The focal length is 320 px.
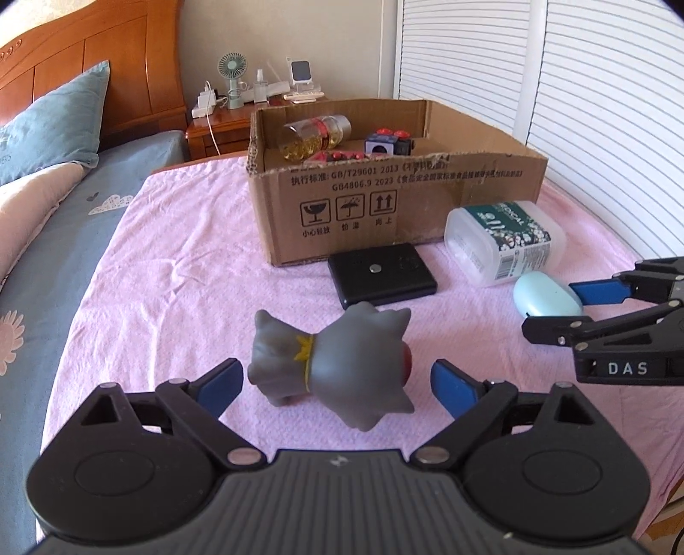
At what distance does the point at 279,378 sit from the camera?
13.0 cm

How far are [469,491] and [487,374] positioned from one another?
0.139m

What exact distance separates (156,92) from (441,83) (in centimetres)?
95.8

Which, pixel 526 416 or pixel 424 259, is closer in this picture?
pixel 526 416

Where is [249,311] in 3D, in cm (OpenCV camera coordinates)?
(-6.2, 2.3, 20.8)

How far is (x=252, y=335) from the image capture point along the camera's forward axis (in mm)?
193

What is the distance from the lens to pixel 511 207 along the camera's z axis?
0.234 metres

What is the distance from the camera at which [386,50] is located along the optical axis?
1095mm

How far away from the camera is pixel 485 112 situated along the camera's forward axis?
0.742 metres

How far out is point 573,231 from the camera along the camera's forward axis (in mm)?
289

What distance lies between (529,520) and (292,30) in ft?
4.562

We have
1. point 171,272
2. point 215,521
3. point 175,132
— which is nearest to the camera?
point 215,521

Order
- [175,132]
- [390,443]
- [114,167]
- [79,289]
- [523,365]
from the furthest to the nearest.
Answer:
[175,132] > [114,167] > [79,289] > [523,365] > [390,443]

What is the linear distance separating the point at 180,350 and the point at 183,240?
0.128 metres

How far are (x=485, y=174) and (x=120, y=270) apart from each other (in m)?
0.322

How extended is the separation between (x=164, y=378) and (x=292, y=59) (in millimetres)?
1281

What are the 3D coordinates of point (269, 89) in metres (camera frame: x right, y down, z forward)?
(-0.267, -0.701, 1.018)

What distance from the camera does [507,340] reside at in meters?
0.187

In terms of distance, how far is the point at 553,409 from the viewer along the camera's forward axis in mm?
69

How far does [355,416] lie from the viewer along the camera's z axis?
12.7cm

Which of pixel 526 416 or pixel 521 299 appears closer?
pixel 526 416

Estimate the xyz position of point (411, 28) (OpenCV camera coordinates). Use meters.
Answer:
(0.271, -0.968, 0.936)
